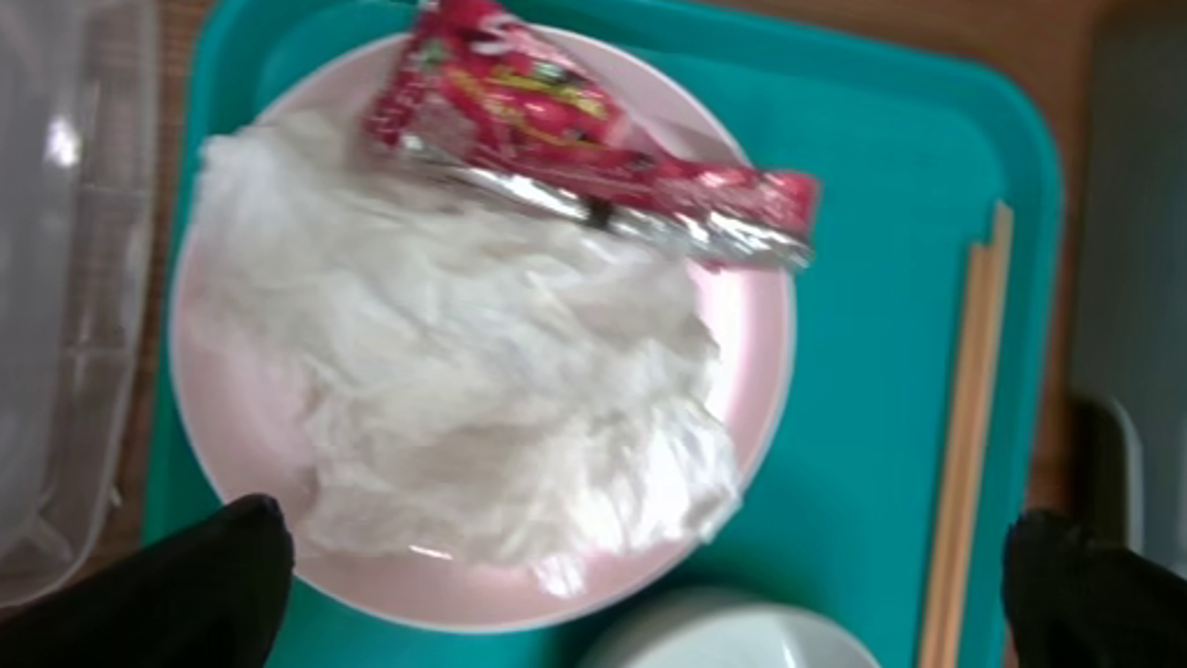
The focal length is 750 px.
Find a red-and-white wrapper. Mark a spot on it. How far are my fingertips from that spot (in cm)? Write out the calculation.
Where the fingertips would meet: at (642, 539), depth ≈ 9.5 cm
Red-and-white wrapper: at (493, 109), depth ≈ 20.5 cm
Forward = object depth − fingertip depth = 20.5 − 9.5 = 11.0 cm
Right of the fingertips ≈ -4.2 cm
Down from the fingertips ≈ -7.8 cm
Distance = √(forward² + right² + down²) = √(11.0² + (-4.2)² + (-7.8)²) = 14.1 cm
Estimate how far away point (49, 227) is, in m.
0.21
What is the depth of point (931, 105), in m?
0.29
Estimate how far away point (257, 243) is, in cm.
20.5
